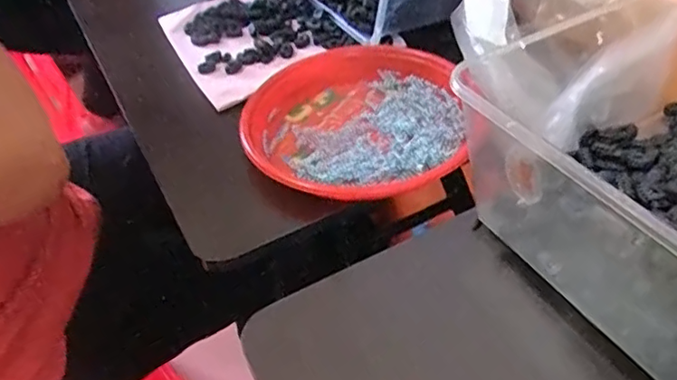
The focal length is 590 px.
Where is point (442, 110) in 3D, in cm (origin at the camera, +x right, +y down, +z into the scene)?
(10.8, -8.3, 61.8)

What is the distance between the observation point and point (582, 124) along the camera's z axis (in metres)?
0.529

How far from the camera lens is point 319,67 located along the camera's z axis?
2.275 ft

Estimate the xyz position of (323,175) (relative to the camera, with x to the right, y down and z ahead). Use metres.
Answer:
(-0.014, -0.014, 0.555)

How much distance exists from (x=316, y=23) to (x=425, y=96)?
0.231m

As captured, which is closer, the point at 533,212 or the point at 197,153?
the point at 533,212

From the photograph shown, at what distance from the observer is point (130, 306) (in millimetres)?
699

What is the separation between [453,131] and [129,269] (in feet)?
1.347

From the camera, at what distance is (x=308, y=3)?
32.46 inches

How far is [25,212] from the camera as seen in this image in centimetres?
57.3

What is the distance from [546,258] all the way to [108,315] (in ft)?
1.647

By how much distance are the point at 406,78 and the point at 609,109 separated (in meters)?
0.225

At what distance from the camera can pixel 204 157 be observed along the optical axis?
68.4 cm

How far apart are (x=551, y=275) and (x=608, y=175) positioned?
0.101m

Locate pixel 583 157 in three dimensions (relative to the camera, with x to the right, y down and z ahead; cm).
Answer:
(20.8, -2.7, 50.3)

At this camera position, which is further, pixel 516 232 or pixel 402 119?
pixel 402 119

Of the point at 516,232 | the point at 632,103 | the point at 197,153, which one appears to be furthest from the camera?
the point at 197,153

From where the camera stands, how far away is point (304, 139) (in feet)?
2.015

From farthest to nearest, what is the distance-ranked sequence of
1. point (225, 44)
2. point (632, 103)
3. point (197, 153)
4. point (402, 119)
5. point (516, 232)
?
point (225, 44) → point (197, 153) → point (402, 119) → point (632, 103) → point (516, 232)

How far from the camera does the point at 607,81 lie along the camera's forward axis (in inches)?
20.37

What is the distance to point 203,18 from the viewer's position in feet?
2.823

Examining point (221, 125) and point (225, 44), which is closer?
point (221, 125)

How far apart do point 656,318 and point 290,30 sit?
0.559 meters
